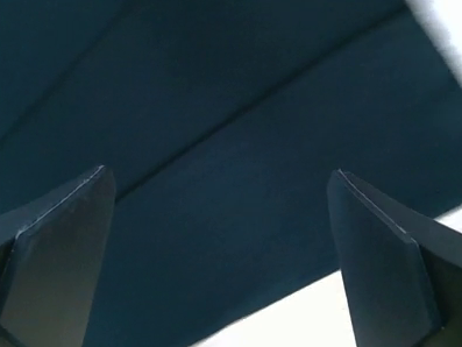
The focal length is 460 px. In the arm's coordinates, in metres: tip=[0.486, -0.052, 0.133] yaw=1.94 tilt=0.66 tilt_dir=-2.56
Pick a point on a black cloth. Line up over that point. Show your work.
Black cloth: at (173, 15)
Going straight down, the gripper lands at: (253, 108)
Offset right in the picture ≈ -0.044 m
Offset up in the picture ≈ 0.051 m
Picture right, in the arm's axes = (cos(yaw), sin(yaw)) = (cos(1.94), sin(1.94)) = (-0.361, 0.933)
Picture up, in the arm's axes = (-sin(yaw), cos(yaw)) = (-0.933, -0.361)
Move = offset right * picture right + offset up * picture up = -0.044 * (-0.361, 0.933) + 0.051 * (-0.933, -0.361) = (-0.032, -0.059) m
Goal = tip + move = (0.486, -0.052) + (-0.032, -0.059) = (0.454, -0.111) m
Distance to move = sqrt((-0.032)^2 + (-0.059)^2) = 0.067 m
Already lined up (within 0.02 m)? 0.067 >= 0.02, so no
